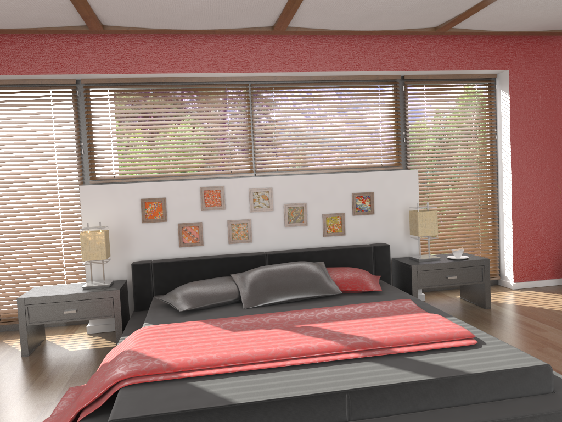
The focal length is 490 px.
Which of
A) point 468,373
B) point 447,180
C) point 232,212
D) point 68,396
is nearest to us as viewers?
point 468,373

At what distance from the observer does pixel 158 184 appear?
157 inches

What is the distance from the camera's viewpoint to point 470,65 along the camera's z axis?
14.9 ft

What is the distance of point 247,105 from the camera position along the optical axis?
4359 millimetres

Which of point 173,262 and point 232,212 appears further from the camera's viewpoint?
point 232,212

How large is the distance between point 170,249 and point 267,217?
0.85 m

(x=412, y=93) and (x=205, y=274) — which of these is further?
(x=412, y=93)

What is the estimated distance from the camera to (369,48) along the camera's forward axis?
4.36 meters

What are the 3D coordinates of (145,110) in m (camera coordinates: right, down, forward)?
(-1.18, -0.87, 4.22)

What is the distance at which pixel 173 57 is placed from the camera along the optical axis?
160 inches

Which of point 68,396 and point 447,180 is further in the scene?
point 447,180

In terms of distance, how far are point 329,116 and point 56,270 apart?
2.79 metres

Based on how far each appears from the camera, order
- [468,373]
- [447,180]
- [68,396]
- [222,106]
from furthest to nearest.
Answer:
[447,180] > [222,106] > [68,396] > [468,373]

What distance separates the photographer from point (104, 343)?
3.67 metres

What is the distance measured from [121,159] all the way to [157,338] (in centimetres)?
211

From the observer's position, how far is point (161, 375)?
2140mm

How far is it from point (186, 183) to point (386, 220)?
179cm

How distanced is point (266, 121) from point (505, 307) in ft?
8.62

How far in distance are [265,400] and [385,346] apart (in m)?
0.72

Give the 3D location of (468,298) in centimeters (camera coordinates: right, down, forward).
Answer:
(167, 78, 433)

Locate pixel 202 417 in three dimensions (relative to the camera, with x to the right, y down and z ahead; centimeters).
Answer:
(-30, 78, 184)

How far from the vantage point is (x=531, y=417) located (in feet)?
6.30

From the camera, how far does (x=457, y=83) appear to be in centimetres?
478
